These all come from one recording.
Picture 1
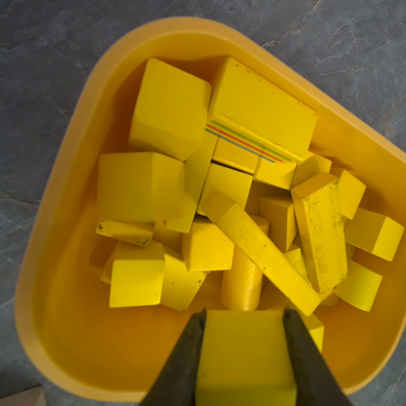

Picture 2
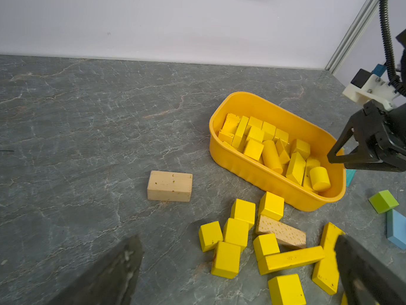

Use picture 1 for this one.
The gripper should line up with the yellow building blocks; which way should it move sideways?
left
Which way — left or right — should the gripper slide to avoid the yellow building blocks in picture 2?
left
